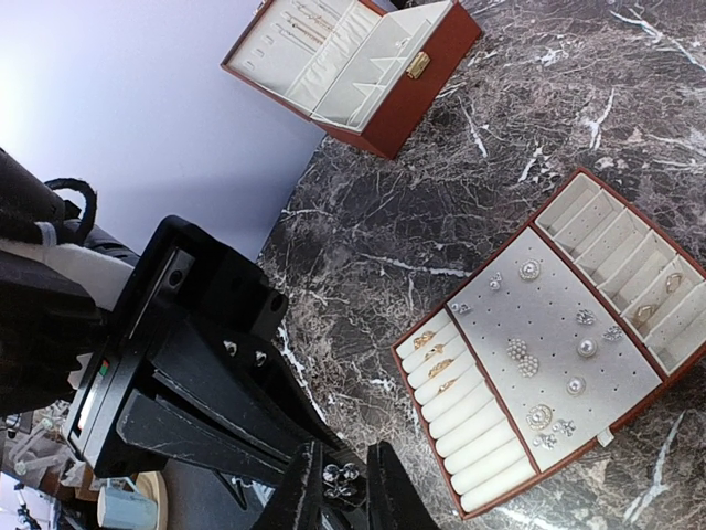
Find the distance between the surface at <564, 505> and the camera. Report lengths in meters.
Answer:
0.175 meters.
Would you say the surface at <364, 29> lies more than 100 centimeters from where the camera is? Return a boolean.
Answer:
False
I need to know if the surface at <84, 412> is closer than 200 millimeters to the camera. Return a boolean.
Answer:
True
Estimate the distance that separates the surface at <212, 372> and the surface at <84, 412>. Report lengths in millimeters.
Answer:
59 millimeters.
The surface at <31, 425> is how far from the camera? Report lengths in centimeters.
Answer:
60.6 centimeters.
